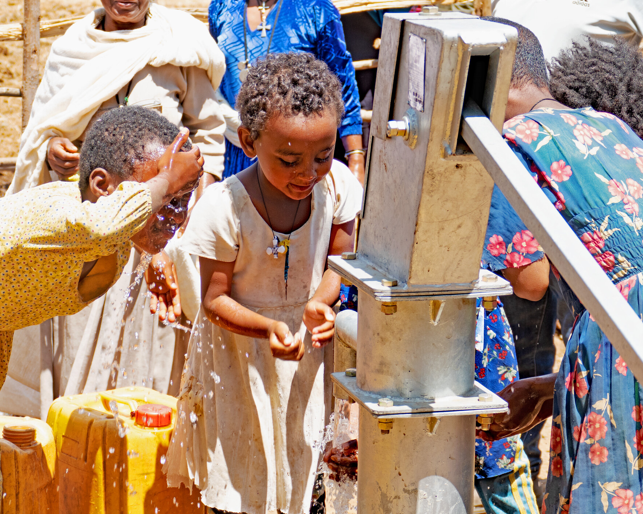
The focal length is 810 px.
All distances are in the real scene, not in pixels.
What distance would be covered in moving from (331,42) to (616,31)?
4.18 ft

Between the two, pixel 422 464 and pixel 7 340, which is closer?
pixel 422 464

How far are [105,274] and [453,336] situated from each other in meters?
1.13

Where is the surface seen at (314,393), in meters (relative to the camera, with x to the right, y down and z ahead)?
(-0.02, 0.41, 2.42)

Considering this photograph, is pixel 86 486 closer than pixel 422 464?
No

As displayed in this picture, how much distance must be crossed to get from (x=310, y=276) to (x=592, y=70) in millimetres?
972

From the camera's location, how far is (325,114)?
7.18 feet

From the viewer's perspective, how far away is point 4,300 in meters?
2.01

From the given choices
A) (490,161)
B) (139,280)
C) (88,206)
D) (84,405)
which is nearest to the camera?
(490,161)

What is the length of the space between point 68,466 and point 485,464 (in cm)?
135

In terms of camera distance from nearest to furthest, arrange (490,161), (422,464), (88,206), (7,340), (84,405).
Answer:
(490,161) → (422,464) → (88,206) → (7,340) → (84,405)

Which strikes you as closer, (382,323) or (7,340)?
(382,323)

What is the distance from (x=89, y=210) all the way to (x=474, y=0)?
3912mm

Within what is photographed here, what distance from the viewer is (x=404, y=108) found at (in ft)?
3.84

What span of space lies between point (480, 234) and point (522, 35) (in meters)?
1.04

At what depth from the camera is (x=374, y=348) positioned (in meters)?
1.22

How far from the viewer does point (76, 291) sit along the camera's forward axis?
205 centimetres

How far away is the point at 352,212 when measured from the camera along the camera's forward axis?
2.44 m

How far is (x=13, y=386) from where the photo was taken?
3.76 metres

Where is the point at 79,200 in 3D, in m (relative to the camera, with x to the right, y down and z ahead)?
(-0.63, -0.15, 2.09)

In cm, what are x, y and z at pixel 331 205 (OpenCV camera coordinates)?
(3, -15, 241)

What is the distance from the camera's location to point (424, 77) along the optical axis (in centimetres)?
110

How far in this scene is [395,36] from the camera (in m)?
1.19
